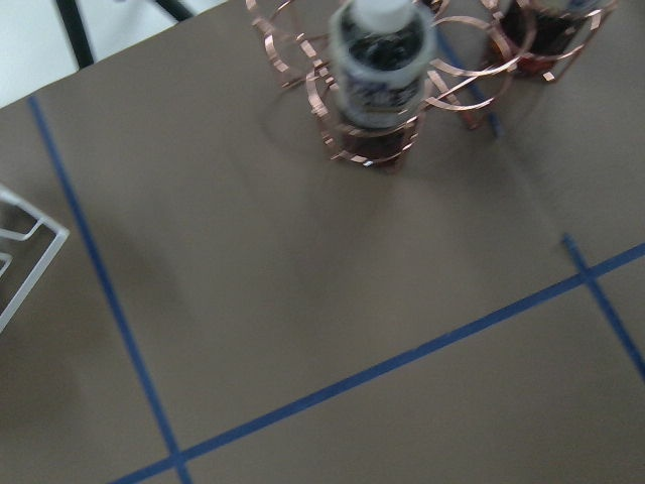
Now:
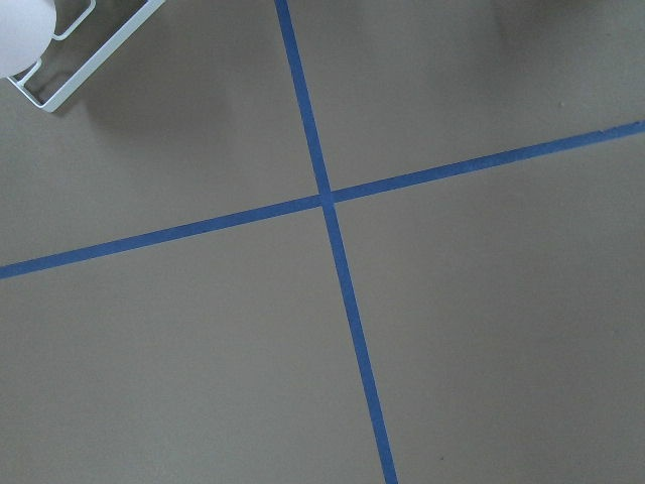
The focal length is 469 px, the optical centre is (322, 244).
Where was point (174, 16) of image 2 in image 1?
[29, 319]
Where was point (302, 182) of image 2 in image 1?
[153, 447]
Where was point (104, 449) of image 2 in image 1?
out of view
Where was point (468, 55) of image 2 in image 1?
[281, 304]
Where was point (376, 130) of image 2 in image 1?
[212, 387]
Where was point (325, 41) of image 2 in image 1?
[157, 316]
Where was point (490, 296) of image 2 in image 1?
out of view
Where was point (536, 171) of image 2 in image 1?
[362, 399]
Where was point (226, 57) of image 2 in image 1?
[75, 347]
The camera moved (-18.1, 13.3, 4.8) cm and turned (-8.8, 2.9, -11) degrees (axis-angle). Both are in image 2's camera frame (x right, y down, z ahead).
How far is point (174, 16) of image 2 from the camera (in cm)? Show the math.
In image 1: (29, 319)
Lens distortion: small
Corrected for the turn = (29, 319) rotated by (8.8, -2.9, 11) degrees = (-6, 187)
Shift in x = -6 − 174 = -180 px
Pixels from centre = -6 − 322 = -328 px
Depth = (focal length × move right − pixels from centre × move ahead) ÷ shift = (469 × (-18.1) − (-328) × 4.8) ÷ (-180) = (-8488.9 − (-1574.4)) ÷ (-180) = -6914.5 ÷ (-180) = 38.4 cm
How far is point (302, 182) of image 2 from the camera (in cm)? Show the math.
In image 1: (153, 447)
Lens distortion: small
Corrected for the turn = (153, 447) rotated by (8.8, -2.9, 11) degrees = (106, 333)
Shift in x = 106 − 302 = -196 px
Pixels from centre = 106 − 322 = -216 px
Depth = (focal length × move right − pixels from centre × move ahead) ÷ shift = (469 × (-18.1) − (-216) × 4.8) ÷ (-196) = (-8488.9 − (-1036.8)) ÷ (-196) = -7452.1 ÷ (-196) = 38.0 cm
